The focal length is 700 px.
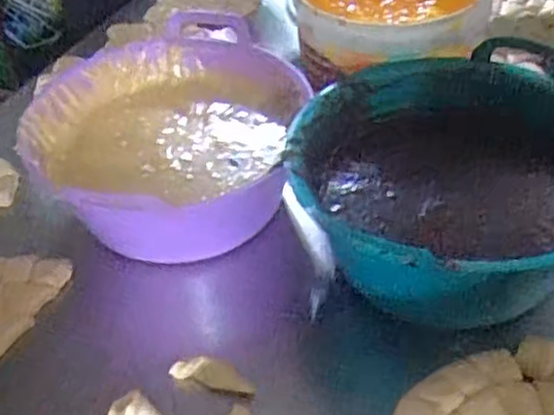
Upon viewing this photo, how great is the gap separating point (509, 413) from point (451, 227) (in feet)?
0.579

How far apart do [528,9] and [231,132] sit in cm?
56.6

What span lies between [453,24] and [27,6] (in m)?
2.187

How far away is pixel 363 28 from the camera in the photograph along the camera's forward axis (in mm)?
732

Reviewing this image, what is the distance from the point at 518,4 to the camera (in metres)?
1.066

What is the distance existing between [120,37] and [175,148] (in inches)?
16.25

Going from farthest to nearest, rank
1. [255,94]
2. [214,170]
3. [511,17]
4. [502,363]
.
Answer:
[511,17]
[255,94]
[214,170]
[502,363]

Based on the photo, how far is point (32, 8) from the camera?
2.577m

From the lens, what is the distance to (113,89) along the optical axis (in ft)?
2.683

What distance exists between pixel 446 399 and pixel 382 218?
178 millimetres

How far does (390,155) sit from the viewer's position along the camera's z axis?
68.5cm

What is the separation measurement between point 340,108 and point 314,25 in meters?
0.109

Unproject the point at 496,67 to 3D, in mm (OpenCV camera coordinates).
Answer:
(225, -143, 716)

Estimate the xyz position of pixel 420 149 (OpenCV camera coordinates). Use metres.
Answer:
(0.142, -0.058, 0.689)

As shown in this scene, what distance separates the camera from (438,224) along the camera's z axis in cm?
64.3

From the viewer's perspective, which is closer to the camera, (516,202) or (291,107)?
(516,202)

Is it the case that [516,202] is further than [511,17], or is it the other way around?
[511,17]

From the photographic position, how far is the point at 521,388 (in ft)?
1.850

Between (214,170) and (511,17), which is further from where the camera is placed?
(511,17)

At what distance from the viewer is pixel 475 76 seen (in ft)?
2.362

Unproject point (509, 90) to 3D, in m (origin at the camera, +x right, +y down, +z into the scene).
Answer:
(0.232, -0.116, 0.695)

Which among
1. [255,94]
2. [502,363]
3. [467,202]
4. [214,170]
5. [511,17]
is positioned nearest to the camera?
[502,363]

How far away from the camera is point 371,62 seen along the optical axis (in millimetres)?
752
